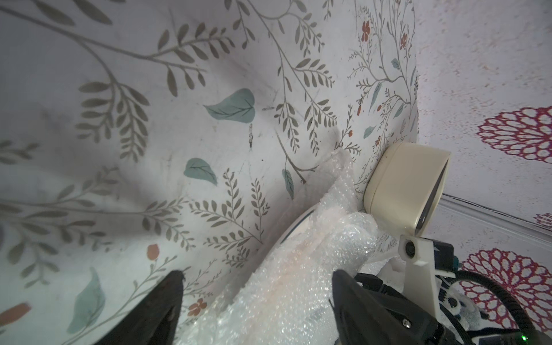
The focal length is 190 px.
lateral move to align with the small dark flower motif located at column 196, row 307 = 5 cm to the left
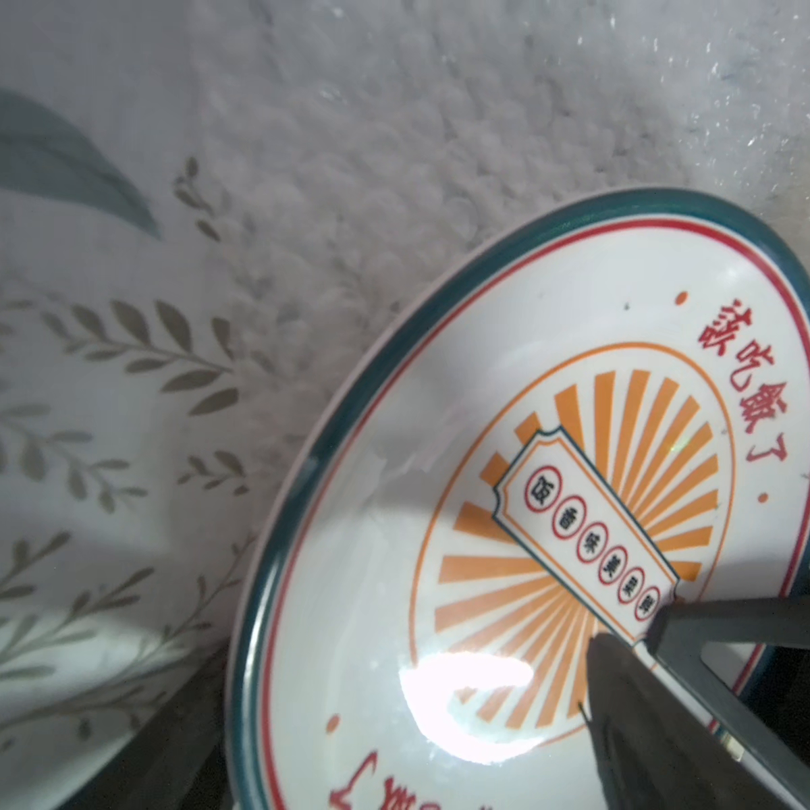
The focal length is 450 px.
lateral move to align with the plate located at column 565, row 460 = 3 cm to the right
